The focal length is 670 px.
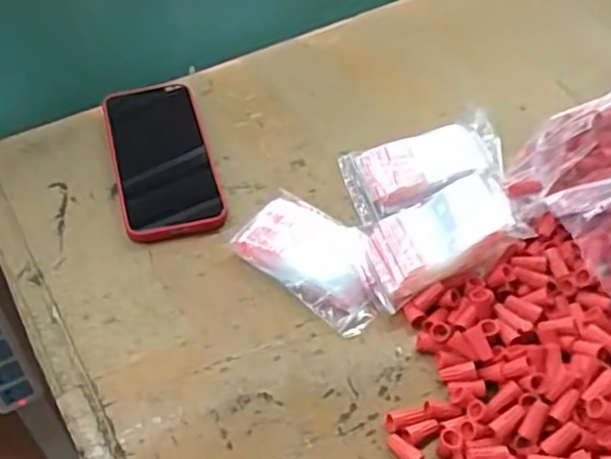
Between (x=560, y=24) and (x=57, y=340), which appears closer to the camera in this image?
(x=57, y=340)

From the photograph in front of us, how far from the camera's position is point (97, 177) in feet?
1.790

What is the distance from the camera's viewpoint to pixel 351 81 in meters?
0.625

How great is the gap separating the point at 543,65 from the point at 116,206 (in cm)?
39.1

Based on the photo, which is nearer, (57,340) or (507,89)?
(57,340)

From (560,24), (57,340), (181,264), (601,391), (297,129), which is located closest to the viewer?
(601,391)

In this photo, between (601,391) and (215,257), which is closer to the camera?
(601,391)

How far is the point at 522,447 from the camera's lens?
0.401m

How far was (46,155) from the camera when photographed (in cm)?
56.1

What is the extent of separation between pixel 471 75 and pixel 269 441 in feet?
1.210

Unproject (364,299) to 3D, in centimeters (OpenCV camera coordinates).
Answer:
(4.1, 5.0, 47.6)

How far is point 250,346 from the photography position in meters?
0.450

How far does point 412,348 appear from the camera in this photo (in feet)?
1.491

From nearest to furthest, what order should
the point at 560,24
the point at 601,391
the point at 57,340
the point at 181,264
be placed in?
the point at 601,391 → the point at 57,340 → the point at 181,264 → the point at 560,24

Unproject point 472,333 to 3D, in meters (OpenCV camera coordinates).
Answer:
(0.105, 0.067, 0.437)

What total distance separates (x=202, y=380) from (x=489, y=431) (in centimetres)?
17.9

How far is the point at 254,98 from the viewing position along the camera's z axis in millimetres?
618

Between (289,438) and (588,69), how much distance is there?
446 mm

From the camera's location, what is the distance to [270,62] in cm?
65.2

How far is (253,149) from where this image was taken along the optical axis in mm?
579

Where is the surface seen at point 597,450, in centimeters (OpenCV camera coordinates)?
(16.1, 12.4, 38.6)

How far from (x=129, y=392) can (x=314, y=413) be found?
12.0cm
